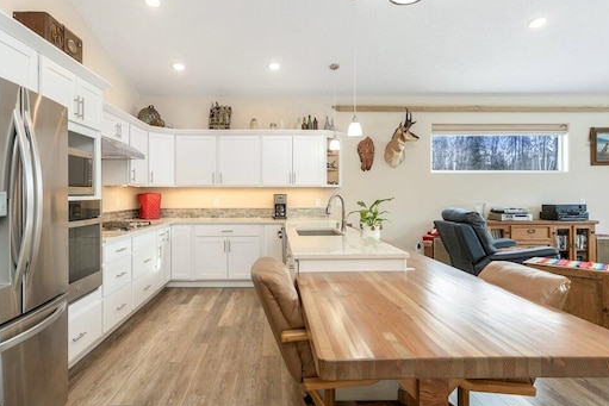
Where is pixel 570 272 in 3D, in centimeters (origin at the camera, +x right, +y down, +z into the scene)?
(224, 58, 303)

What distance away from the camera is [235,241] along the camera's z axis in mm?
4512

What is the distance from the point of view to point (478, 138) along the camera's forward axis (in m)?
5.49

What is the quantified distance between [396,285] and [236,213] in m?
3.70

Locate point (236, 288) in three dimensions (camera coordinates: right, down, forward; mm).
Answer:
(-940, 1154, 4540)

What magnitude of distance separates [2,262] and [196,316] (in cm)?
234

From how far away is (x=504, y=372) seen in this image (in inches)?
38.8

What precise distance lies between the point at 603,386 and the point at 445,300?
5.96 feet

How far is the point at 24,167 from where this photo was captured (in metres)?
1.43

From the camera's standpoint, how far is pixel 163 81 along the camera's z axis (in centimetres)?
456

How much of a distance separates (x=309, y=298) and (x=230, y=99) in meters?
4.25

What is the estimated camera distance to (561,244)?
16.7ft

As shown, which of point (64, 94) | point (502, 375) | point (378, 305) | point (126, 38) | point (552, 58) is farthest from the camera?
point (552, 58)

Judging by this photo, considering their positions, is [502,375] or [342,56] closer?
[502,375]

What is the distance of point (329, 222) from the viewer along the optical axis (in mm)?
4446

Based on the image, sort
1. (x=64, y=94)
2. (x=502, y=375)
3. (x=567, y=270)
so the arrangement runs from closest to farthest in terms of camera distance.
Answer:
(x=502, y=375)
(x=64, y=94)
(x=567, y=270)

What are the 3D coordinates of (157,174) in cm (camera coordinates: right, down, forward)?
(-203, -40, 445)

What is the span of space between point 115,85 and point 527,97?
19.9ft

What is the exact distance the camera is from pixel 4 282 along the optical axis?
138 cm

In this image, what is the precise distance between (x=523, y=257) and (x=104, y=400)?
155 inches

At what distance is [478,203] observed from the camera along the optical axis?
5402 millimetres

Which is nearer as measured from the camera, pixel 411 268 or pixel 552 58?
pixel 411 268

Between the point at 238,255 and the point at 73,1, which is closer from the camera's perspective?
the point at 73,1
